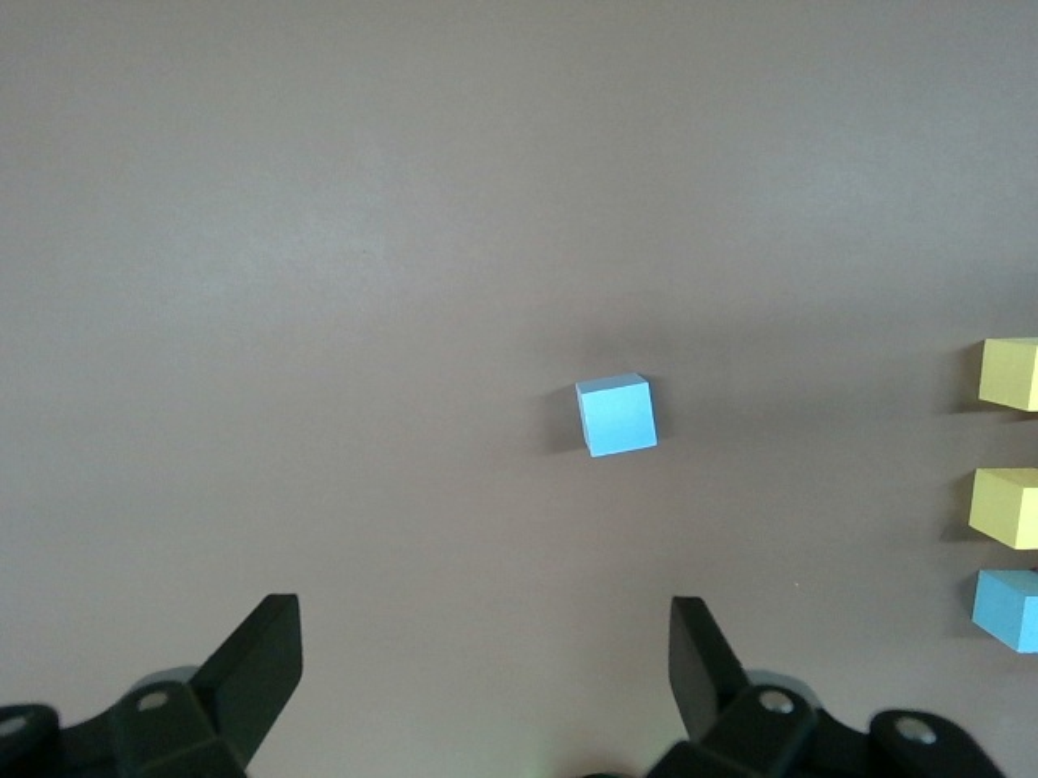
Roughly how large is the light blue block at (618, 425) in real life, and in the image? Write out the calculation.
Physical span ≈ 6.8 cm
Edge pixels: (610, 378), (623, 452)
Apparent span = √((623 − 610)² + (452 − 378)²) = 75 px
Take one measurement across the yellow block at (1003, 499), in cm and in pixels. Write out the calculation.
Physical span ≈ 7.2 cm
Edge pixels: (1003, 469), (1003, 542)
Apparent span = 542 − 469 = 73 px
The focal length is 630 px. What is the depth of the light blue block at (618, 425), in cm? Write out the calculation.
Distance from the camera = focal length × physical span / apparent span = 630 × 6.8 / 75 = 57.1 cm
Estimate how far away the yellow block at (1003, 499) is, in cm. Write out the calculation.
Distance from the camera = focal length × physical span / apparent span = 630 × 7.2 / 73 = 62.1 cm
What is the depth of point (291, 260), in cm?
59.1
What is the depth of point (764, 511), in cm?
64.4
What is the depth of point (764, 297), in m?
0.604
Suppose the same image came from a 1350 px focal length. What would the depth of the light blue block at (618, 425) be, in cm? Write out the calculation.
Distance from the camera = focal length × physical span / apparent span = 1350 × 6.8 / 75 = 122.4 cm
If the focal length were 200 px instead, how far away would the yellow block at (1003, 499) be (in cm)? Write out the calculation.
Distance from the camera = focal length × physical span / apparent span = 200 × 7.2 / 73 = 19.7 cm
